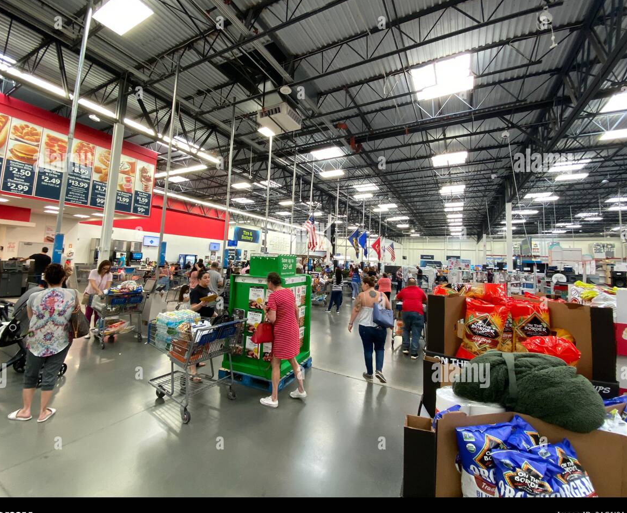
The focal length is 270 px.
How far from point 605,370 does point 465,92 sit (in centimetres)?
832

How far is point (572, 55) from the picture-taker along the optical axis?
6373 millimetres

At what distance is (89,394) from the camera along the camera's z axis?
10.5ft

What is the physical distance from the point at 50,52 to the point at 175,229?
13603 millimetres

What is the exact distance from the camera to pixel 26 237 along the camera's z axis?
10152 mm

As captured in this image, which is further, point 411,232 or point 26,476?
point 411,232

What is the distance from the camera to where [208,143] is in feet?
39.3

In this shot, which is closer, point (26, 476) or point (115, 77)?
point (26, 476)

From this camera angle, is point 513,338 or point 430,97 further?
point 430,97

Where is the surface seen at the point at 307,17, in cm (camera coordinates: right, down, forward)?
(-13, -452, 509)

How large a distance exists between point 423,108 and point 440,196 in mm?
10614

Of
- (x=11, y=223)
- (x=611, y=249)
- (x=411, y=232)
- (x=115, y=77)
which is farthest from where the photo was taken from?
(x=411, y=232)

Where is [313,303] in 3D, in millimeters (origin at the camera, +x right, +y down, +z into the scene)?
(-63, 2108, 11842)

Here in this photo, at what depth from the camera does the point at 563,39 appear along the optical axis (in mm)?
5732

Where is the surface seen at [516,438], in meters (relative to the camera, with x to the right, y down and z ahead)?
(0.95, 0.86, 1.30)

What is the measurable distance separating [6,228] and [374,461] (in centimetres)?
1471

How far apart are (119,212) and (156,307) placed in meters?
5.35

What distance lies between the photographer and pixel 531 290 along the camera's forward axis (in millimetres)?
8950

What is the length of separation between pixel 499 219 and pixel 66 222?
27116mm

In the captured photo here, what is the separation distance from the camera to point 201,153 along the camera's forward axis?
30.9 ft

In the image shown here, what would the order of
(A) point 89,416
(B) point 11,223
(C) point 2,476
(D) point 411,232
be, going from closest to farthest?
1. (C) point 2,476
2. (A) point 89,416
3. (B) point 11,223
4. (D) point 411,232

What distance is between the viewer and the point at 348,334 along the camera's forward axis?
7.02 meters

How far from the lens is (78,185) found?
26.6ft
